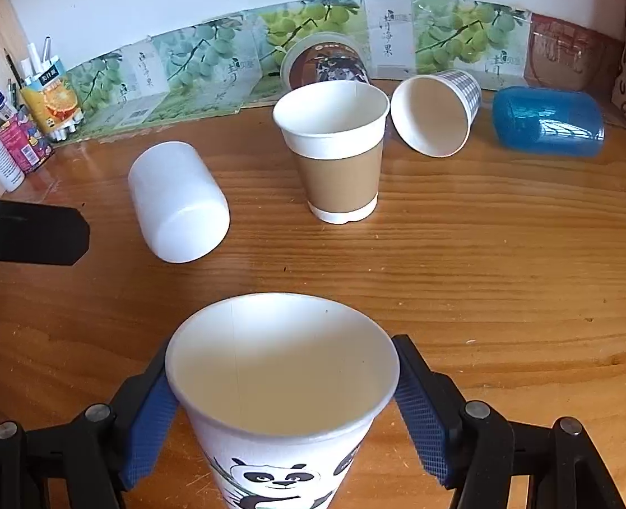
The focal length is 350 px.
### More than 0.2 meters between the camera and the white paper cup at 283,406?
No

### camera to the surface at 386,163 distance pls
Answer in a sentence.
I'd estimate 0.282 meters.

### Give me the direct distance from the surface at 442,49 to the white paper cup at 283,406. Tell me briefly.
About 0.448 meters.

### How far off is the surface at 125,243 from the surface at 386,163? Tell me briefly.
approx 0.234 meters

### What's the depth of the surface at 547,95 in this frame? Answer in a sentence.
That's 0.235 meters.

